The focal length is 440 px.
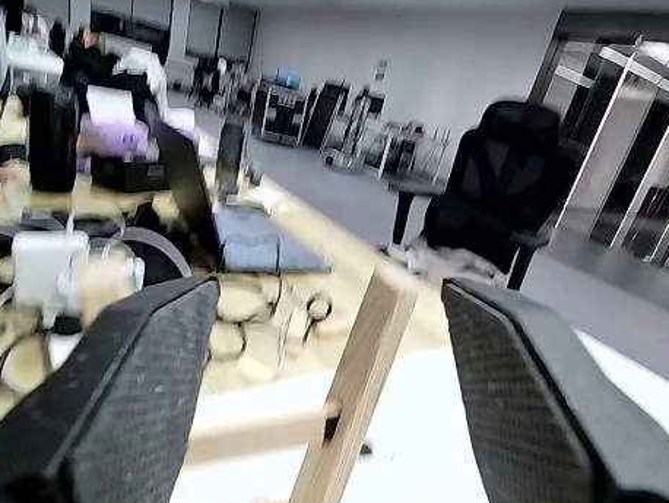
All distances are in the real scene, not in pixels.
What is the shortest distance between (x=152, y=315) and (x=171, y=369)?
1.1 cm

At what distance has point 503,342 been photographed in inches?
2.69

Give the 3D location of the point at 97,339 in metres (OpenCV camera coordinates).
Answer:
(-0.036, 0.013, 0.066)

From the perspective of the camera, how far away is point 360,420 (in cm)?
26.2

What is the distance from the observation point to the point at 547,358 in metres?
0.062

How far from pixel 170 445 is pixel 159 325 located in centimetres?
2.1

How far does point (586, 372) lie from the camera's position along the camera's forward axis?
0.198ft

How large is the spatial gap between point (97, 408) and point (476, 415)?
60 mm

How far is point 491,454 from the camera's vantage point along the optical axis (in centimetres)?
7.2

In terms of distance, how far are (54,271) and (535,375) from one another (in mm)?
558

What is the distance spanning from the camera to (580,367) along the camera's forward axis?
6.1 centimetres

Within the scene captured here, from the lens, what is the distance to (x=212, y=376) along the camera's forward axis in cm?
52.8

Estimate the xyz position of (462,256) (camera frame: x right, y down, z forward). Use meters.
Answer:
(0.481, 0.019, 1.667)

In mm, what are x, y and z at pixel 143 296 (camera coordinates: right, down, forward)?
(-34, 8, 79)

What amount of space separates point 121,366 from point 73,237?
0.541 metres

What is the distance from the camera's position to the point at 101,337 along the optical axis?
66 millimetres

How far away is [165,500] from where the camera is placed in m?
0.072
